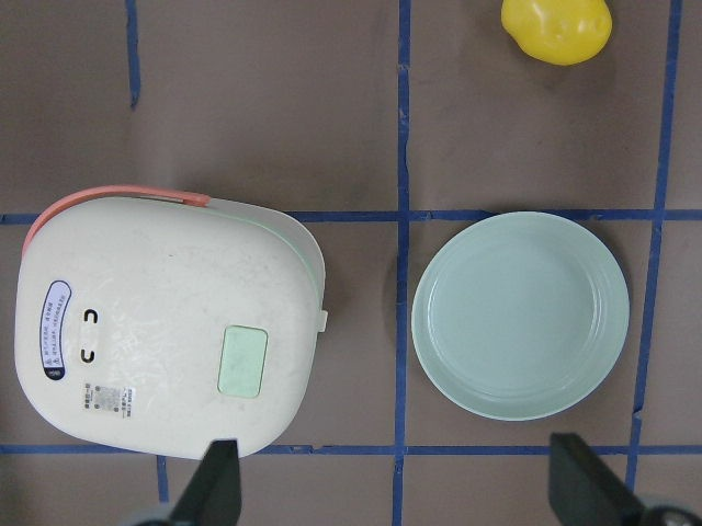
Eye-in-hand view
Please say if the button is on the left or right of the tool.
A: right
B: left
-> B: left
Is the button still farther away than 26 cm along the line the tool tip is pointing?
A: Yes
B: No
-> B: No
